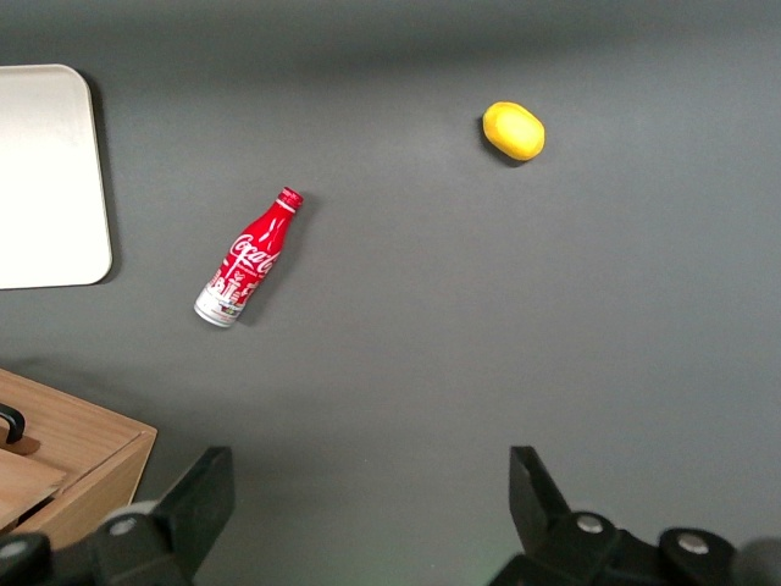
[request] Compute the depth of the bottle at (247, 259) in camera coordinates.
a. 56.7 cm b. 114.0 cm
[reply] a. 56.7 cm
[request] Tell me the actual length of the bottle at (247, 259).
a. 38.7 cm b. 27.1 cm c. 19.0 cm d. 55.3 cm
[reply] c. 19.0 cm
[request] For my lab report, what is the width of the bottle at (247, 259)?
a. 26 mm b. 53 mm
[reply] b. 53 mm
